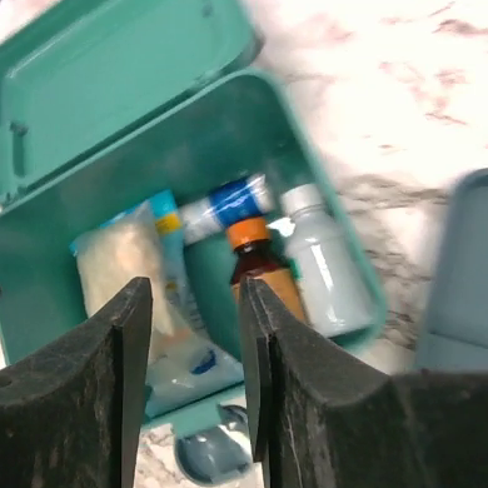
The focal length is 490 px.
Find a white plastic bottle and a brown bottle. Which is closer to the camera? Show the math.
White plastic bottle: at (335, 298), depth ≈ 30.3 cm
Brown bottle: at (249, 237), depth ≈ 33.7 cm
Compare the depths: 30.3 < 33.7
Closer to the camera: white plastic bottle
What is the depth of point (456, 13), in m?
0.346
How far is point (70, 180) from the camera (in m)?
0.302
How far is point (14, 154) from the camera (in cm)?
35.8
